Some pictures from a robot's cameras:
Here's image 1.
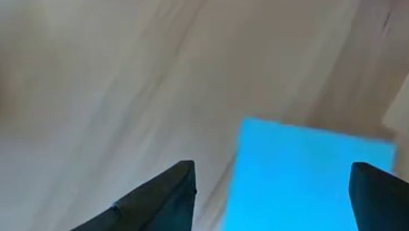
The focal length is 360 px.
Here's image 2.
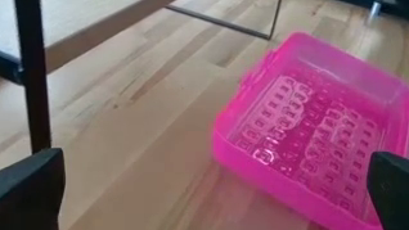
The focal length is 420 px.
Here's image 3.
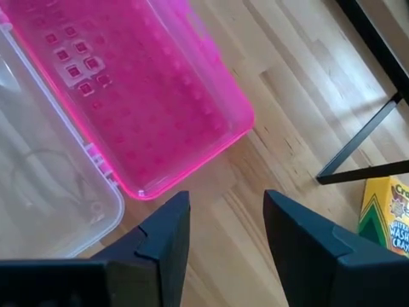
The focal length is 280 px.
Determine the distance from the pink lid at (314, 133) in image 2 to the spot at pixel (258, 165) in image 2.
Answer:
I'd say 8.8 cm.
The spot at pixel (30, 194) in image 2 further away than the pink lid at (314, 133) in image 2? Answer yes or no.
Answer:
No.
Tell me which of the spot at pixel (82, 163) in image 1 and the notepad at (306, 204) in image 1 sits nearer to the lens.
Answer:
Should be the notepad at (306, 204) in image 1.
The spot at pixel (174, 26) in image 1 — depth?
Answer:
The spot at pixel (174, 26) in image 1 sits about 18.9 cm away.
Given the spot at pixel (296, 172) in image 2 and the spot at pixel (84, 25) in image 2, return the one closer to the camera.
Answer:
The spot at pixel (84, 25) in image 2, by the look of it.
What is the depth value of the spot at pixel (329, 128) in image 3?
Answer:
Close to 32.8 cm.
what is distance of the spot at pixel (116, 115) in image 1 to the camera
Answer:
19.3 cm or so.
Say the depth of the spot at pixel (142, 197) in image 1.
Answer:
Roughly 8.0 cm from the viewpoint.
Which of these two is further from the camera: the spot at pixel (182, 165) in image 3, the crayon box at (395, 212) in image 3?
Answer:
The more distant is the crayon box at (395, 212) in image 3.
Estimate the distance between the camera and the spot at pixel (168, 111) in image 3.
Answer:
Depth: 25.8 cm.
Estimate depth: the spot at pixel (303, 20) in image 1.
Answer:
17.5 cm, roughly.
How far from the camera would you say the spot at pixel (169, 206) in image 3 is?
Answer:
I'd estimate 8.9 cm.
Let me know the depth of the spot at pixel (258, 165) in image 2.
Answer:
Approximately 28.5 cm.
